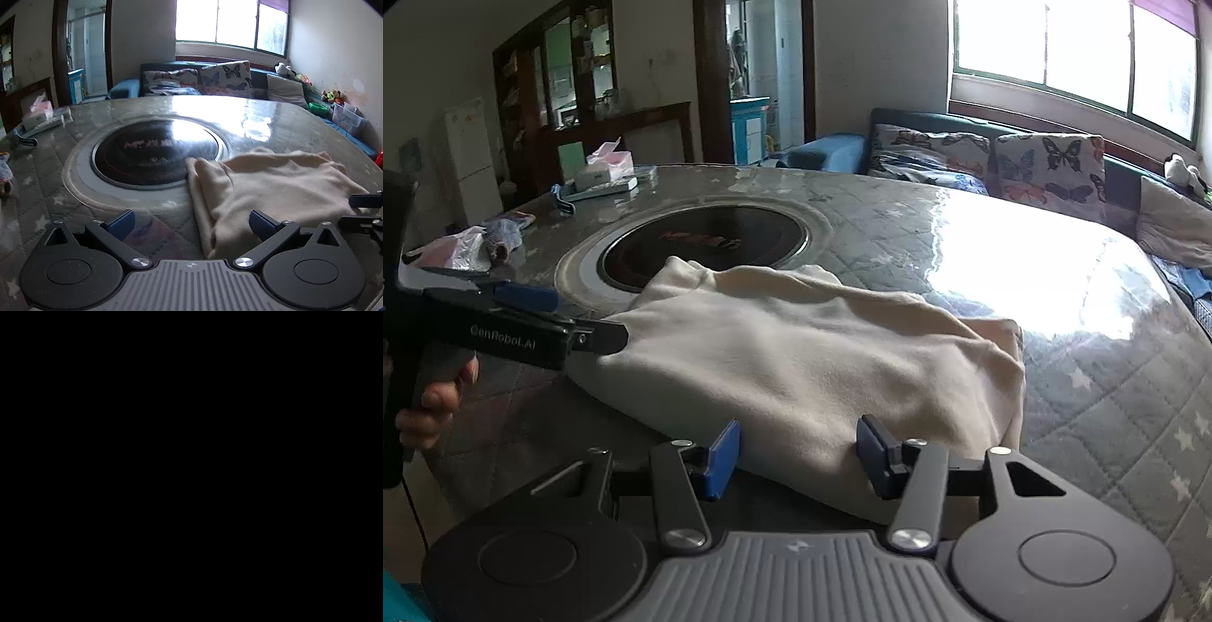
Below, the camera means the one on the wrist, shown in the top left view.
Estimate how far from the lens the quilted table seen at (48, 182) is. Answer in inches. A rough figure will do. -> 8 inches.
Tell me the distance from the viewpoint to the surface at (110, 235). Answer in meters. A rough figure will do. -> 0.08 meters.
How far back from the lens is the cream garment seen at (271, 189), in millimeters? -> 191 millimeters.
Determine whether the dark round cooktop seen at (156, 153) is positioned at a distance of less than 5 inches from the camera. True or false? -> False.
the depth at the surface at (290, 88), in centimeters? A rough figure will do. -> 190 centimeters.
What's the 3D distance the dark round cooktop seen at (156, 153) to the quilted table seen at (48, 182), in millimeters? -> 189 millimeters.
